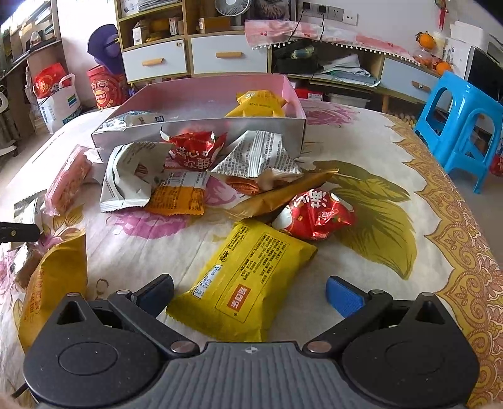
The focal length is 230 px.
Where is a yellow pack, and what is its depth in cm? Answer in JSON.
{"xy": [233, 303], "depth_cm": 12.0}
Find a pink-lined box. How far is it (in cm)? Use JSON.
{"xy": [196, 104], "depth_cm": 35.0}
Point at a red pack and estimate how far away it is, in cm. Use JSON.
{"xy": [196, 149], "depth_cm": 20.4}
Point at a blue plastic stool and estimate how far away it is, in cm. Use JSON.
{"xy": [444, 145], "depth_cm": 67.6}
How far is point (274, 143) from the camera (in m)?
0.19
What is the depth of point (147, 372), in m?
0.04
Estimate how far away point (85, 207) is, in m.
0.20
